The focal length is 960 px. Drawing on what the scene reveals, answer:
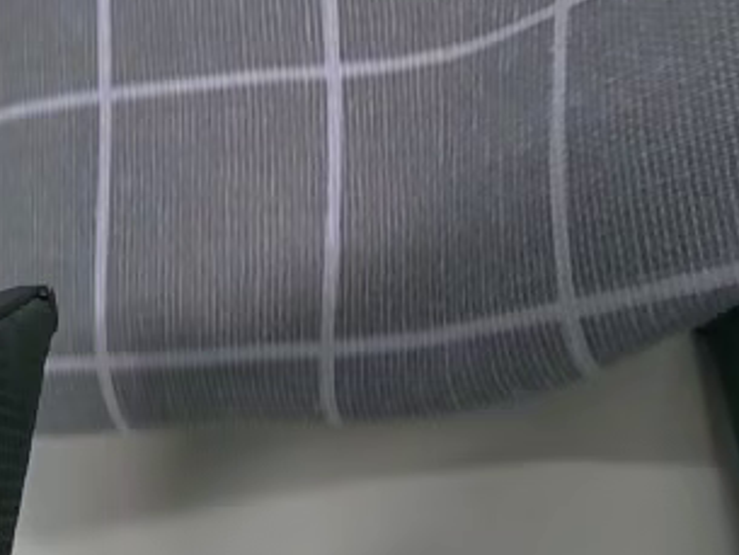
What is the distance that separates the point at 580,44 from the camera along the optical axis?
0.099m

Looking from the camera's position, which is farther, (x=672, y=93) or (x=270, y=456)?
(x=270, y=456)

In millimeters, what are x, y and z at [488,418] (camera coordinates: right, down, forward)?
(13, 16, 110)

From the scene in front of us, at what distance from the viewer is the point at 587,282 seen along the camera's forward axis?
93 millimetres

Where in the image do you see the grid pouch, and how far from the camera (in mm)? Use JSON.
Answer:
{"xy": [437, 18], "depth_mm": 112}

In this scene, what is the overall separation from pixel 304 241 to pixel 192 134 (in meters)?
0.022

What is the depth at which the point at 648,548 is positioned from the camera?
10.0cm

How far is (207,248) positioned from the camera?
0.375 feet

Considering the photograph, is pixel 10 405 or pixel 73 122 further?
pixel 73 122

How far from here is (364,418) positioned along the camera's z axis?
0.111 metres

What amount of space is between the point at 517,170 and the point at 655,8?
20mm

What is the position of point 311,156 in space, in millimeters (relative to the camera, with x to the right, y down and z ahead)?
(-7, -14, 113)

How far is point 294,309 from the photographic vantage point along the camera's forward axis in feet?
0.358

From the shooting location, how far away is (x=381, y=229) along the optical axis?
0.107 m

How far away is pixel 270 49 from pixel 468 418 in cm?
5.1

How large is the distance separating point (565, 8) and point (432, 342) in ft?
0.125

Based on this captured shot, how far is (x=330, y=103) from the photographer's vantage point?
0.373ft
